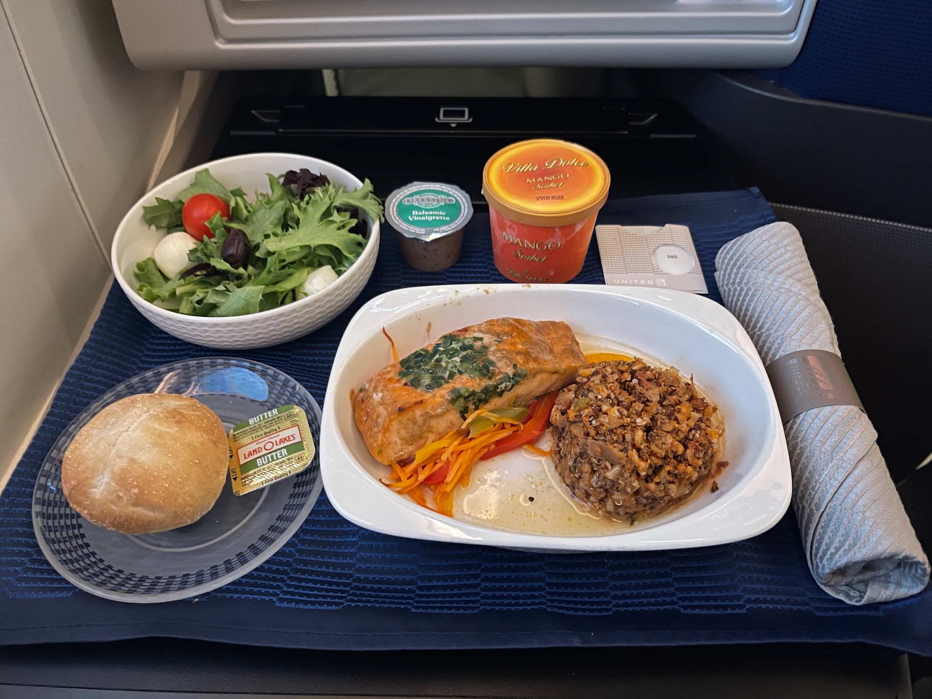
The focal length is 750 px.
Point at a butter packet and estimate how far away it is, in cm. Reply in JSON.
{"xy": [269, 448], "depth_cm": 36.2}
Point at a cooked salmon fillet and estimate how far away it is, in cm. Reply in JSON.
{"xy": [461, 381], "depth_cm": 35.6}
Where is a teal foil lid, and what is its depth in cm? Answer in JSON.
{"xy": [428, 209], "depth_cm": 44.2}
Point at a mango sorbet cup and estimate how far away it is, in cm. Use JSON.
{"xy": [543, 207], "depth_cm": 40.0}
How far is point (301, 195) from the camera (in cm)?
44.2
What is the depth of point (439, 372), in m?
0.359
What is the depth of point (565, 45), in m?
0.434
